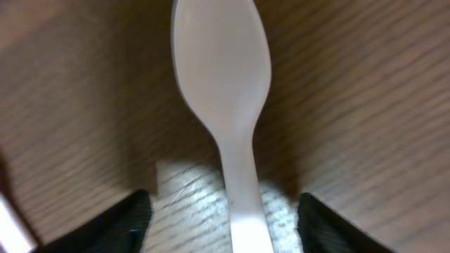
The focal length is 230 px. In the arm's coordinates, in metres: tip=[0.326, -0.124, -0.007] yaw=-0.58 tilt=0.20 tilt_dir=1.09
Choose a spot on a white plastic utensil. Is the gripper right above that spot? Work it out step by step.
White plastic utensil: pixel (221, 55)
Spot straight below the gripper: (222, 201)
Gap right in the image ≈ 0.000 m
Gap up in the image ≈ 0.061 m
Image right, in the arm's axes = (cos(yaw), sin(yaw)) = (cos(-0.58), sin(-0.58)) = (0.836, -0.548)
Image up, in the arm's axes = (-sin(yaw), cos(yaw)) = (0.548, 0.836)
Move = gap right × image right + gap up × image up = 0.000 × (0.836, -0.548) + 0.061 × (0.548, 0.836) = (0.033, 0.051) m
New position = tip + move = (0.326, -0.124) + (0.033, 0.051) = (0.359, -0.073) m
Length of the move = √(0.033² + 0.051²) = 0.061 m
Lined up (within 0.02 m)? 0.061 ≥ 0.02, so no
